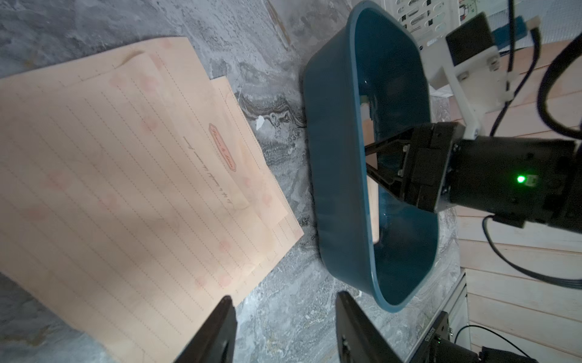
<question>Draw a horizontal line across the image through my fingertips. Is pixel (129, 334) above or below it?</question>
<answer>below</answer>
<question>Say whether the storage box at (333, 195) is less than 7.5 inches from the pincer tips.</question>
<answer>yes</answer>
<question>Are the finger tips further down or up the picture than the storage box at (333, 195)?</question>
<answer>down</answer>
